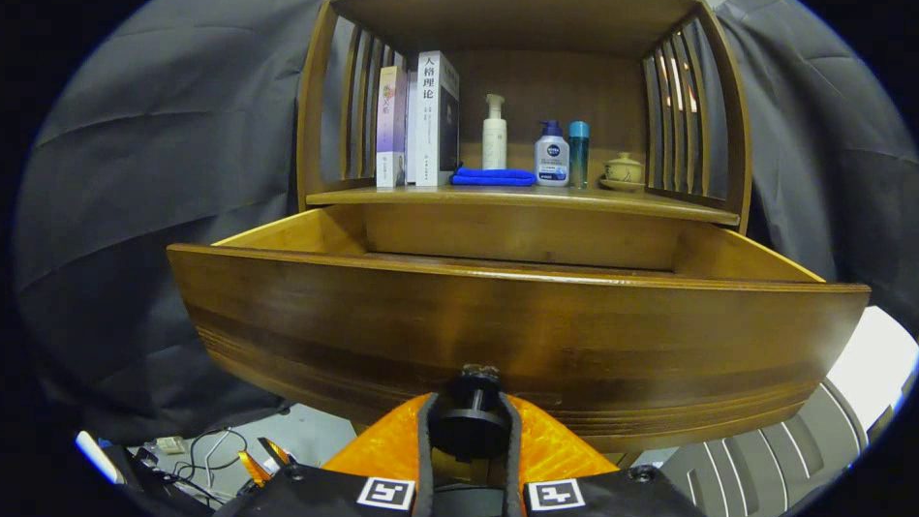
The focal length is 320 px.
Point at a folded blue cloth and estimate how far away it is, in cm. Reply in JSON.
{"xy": [493, 174], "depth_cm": 48.7}
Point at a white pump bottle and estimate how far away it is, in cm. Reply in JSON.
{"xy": [493, 134], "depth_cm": 51.4}
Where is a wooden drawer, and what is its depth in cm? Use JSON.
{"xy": [517, 327], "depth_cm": 13.6}
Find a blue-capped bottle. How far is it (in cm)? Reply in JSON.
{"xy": [552, 156], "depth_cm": 50.6}
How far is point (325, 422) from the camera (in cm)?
85.1
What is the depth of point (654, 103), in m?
0.486
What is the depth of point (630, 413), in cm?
14.7
